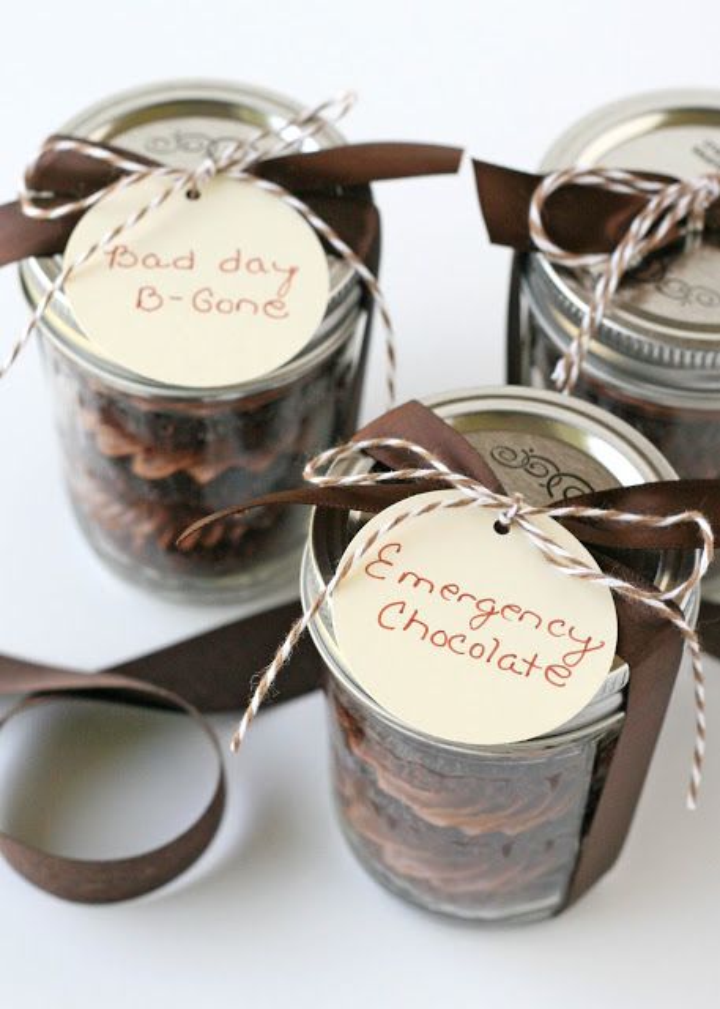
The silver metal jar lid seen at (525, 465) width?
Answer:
about 83 mm
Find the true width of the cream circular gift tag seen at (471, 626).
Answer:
about 58 mm
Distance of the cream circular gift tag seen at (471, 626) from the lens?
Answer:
about 571 mm
